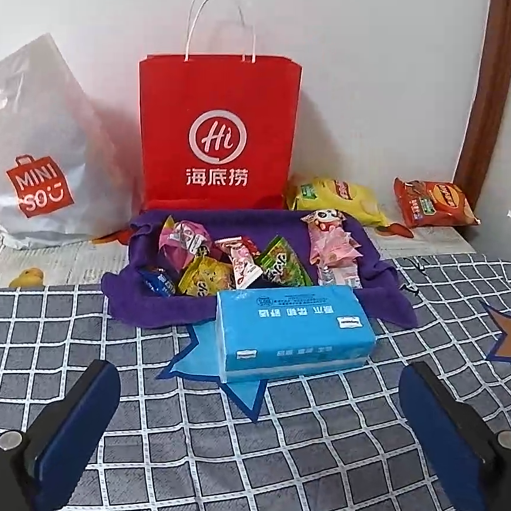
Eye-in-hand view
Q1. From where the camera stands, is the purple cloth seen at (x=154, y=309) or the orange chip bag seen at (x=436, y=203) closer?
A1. the purple cloth

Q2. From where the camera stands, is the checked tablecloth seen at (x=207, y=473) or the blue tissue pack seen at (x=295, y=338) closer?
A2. the checked tablecloth

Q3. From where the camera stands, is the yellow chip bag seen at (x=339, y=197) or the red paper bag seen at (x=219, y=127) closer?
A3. the red paper bag

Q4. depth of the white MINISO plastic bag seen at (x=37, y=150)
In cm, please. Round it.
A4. 41 centimetres

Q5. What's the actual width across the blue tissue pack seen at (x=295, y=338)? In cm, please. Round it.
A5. 9 centimetres

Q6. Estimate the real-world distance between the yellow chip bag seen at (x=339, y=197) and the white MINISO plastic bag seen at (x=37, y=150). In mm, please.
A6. 502 millimetres

